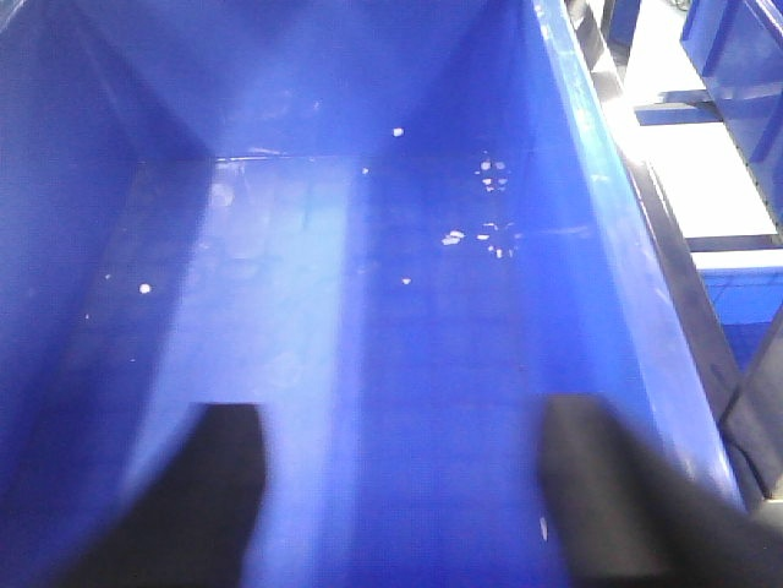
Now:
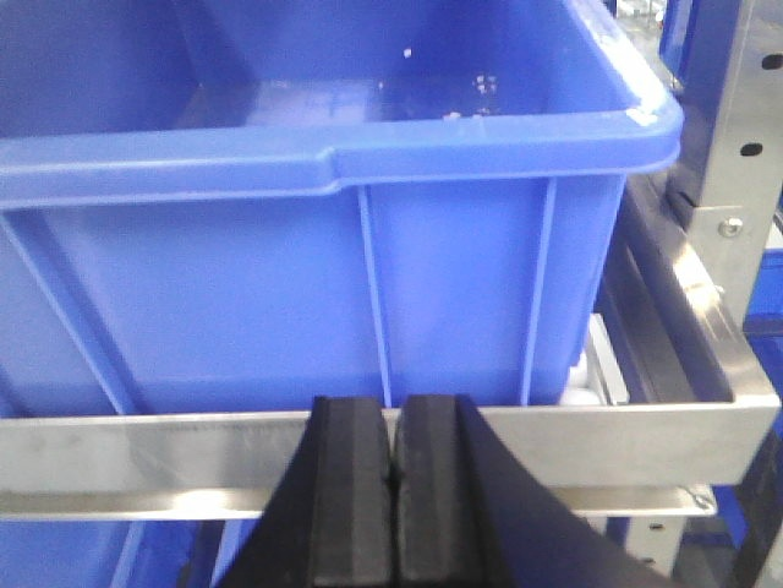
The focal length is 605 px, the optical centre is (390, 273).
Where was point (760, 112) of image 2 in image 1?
out of view
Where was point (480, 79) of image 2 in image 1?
[485, 166]
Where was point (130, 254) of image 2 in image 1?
out of view
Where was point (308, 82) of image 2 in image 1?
[277, 161]
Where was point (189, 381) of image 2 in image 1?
out of view
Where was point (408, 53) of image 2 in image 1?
[398, 132]
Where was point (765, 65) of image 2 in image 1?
out of view
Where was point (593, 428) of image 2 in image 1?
out of view
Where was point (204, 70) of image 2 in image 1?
[147, 146]
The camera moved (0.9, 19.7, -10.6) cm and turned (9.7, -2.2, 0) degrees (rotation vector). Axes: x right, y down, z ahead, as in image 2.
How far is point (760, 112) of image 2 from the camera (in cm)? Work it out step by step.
In image 1: out of view, so can't triangulate
Depth by eye ≈ 34.2 cm
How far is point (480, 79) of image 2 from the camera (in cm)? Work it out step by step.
In image 1: (485, 166)
Lens distortion: small
Without the rotation = (485, 166) rotated by (-9.7, 2.2, 0) degrees = (507, 269)
Disparity in y = 269 − 79 = 190 px
Pixels from centre = 269 − 273 = -4 px
Depth = (focal length × move down − pixels from centre × move ahead) / disparity = (605 × 19.7 − (-4) × (-10.6)) / 190 = (11918.5 − 42.4) / 190 = 11876.1 / 190 = 62.5 cm
